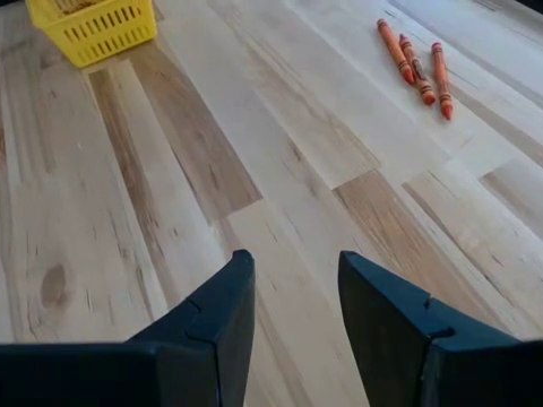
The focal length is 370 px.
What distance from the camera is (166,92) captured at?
342 mm

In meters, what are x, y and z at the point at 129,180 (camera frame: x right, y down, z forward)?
(-0.111, -0.018, 0.287)

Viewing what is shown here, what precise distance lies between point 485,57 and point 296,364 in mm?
304

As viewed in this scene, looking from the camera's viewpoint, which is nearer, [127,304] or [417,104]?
[127,304]

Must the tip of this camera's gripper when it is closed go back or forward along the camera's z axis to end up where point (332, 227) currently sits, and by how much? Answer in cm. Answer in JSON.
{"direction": "forward", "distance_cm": 13.6}

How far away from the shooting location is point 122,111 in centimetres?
33.3

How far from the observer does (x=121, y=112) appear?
333 millimetres

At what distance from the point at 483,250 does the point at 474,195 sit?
42 millimetres

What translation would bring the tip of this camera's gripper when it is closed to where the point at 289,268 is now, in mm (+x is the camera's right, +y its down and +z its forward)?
(2, 23, 124)

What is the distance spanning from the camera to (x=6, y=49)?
1.360 feet

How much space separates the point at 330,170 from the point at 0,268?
0.246 meters

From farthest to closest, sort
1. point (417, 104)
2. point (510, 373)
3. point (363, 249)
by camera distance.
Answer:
point (417, 104), point (363, 249), point (510, 373)

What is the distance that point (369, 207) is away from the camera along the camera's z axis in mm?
251

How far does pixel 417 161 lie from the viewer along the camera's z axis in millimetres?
268

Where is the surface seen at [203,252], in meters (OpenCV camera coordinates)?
(-0.046, 0.033, 0.245)

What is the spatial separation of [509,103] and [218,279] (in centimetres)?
30.4

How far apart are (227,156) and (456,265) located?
0.177 metres

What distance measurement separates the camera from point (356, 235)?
240 mm

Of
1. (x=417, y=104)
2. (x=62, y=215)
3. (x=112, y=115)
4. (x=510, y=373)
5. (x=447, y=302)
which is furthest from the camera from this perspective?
(x=112, y=115)

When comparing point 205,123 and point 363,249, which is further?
point 205,123

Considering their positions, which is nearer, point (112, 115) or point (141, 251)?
point (141, 251)

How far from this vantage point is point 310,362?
0.660ft

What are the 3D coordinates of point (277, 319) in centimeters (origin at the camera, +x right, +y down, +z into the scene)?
(0.4, 6.8, 21.6)

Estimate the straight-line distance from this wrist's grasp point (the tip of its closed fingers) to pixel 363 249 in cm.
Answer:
13.5

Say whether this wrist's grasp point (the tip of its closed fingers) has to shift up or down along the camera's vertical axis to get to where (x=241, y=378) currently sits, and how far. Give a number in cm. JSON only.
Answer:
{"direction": "down", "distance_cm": 2.0}

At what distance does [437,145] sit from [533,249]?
0.311ft

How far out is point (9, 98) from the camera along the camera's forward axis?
36.3 centimetres
